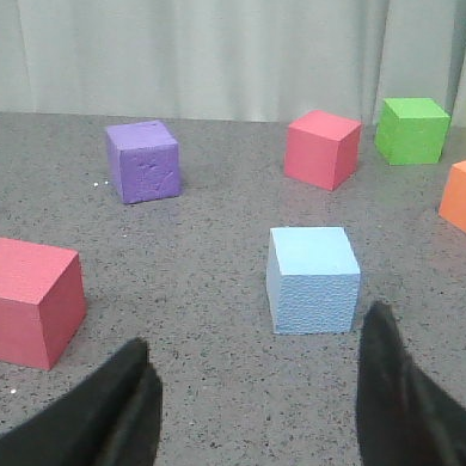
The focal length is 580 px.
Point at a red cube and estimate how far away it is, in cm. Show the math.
Position in the image: (17, 301)
Edges: (8, 362), (28, 241)
Apparent span = sqrt((28 - 8)^2 + (362 - 241)^2) = 123 px
Physical span ≈ 8.4 cm
Depth = focal length * physical span / apparent span = 580 * 8.4 / 123 = 39.6 cm
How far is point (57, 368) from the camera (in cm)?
40.2
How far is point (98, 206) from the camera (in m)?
0.57
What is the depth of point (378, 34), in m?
0.72
